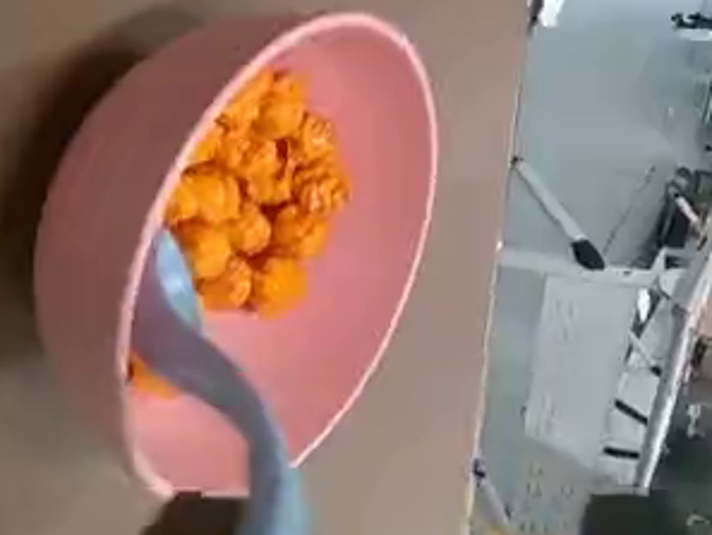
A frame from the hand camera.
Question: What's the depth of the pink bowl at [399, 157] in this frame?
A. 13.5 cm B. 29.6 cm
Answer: B.

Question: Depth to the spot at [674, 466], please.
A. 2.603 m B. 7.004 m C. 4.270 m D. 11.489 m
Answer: A.

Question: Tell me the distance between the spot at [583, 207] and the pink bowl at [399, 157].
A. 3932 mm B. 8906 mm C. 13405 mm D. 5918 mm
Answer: A.

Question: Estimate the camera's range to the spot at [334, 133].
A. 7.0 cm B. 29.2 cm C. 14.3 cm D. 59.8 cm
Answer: B.

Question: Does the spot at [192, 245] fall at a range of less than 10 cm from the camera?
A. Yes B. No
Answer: B.

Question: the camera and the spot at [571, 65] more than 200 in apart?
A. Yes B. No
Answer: B.

